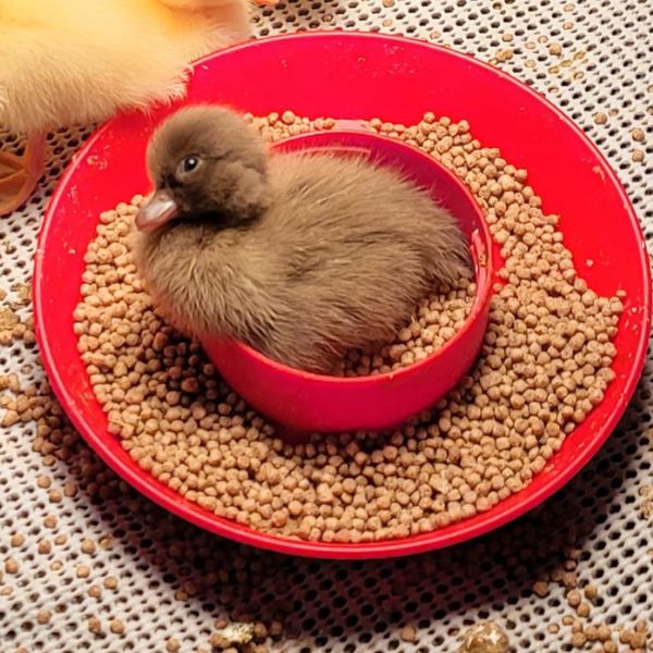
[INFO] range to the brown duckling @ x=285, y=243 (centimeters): 63
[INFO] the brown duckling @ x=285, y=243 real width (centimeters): 8
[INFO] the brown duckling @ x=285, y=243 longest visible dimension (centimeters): 12
